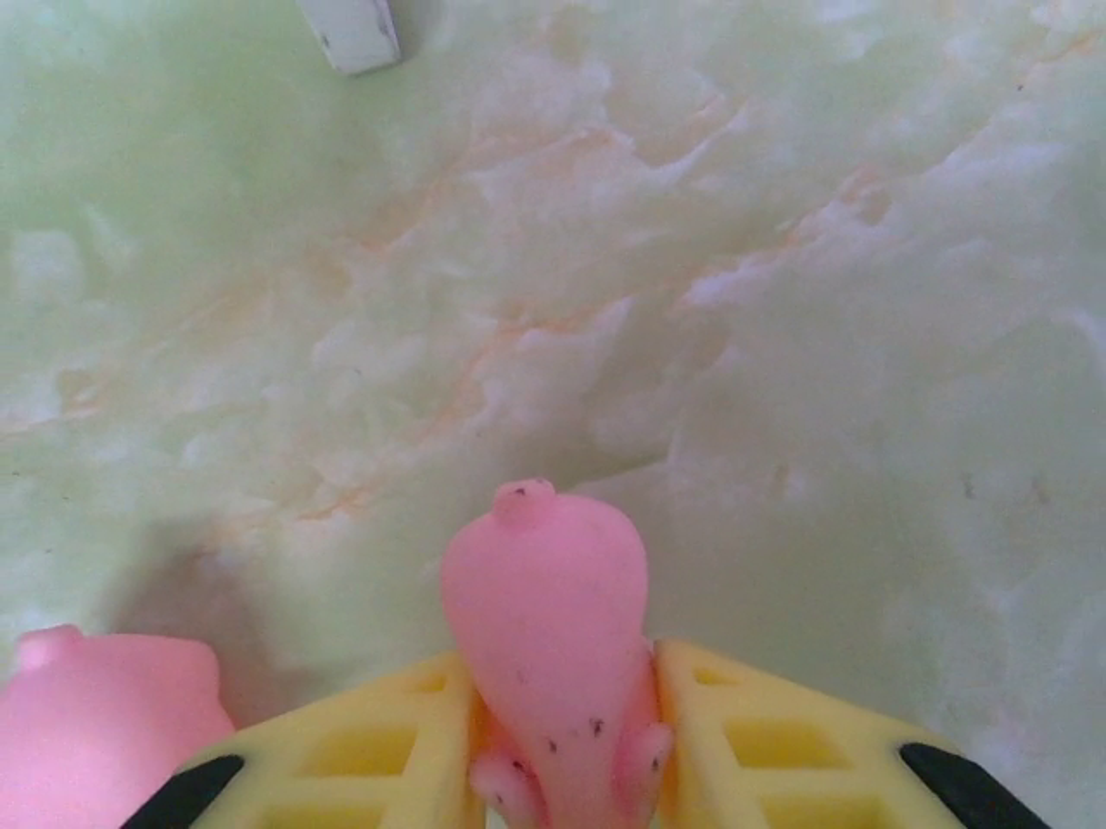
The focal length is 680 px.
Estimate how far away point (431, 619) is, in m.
0.11
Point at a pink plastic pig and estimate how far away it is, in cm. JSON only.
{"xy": [543, 577], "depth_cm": 8.2}
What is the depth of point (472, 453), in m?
0.12
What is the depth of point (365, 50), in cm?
12.0
